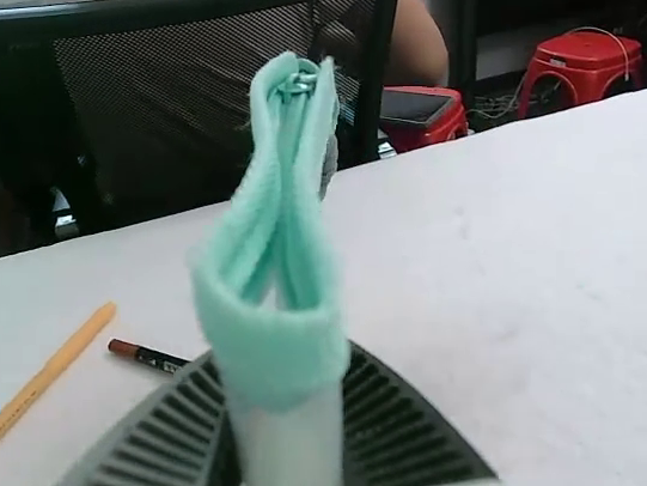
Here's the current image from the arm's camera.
Relative to the camera, the surface at column 464, row 212 sits at a depth of 41.6 cm.
Seen from the camera, the surface at column 359, row 48 lies at a depth of 68.5 cm.
Between the surface at column 464, row 212 and the surface at column 556, row 169, the distance is 9.4 cm.
The segment joining the surface at column 28, row 442 and the surface at column 36, row 281 has a length of 16.1 cm.
The distance of the surface at column 77, row 350 from the surface at column 510, row 304 is about 28.0 cm.
